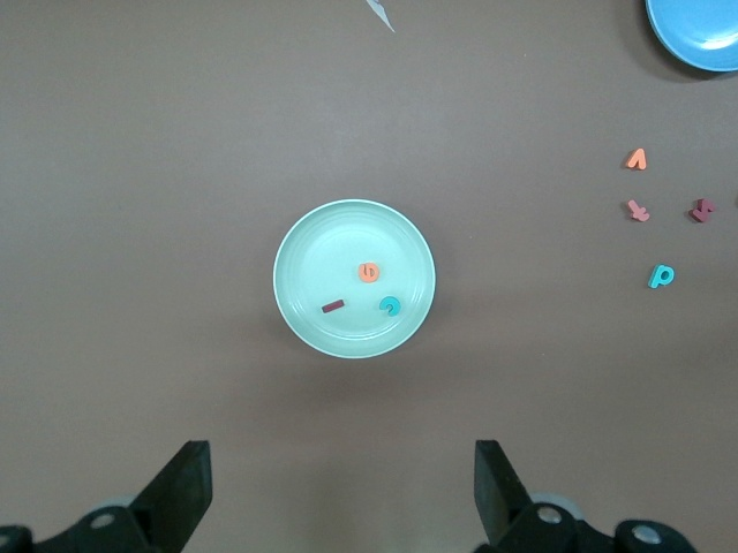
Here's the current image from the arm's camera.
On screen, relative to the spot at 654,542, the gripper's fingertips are higher.
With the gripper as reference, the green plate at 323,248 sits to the left.
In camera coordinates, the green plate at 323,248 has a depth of 557 mm.
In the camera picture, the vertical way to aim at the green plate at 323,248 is up.
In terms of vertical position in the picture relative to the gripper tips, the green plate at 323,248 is further up.
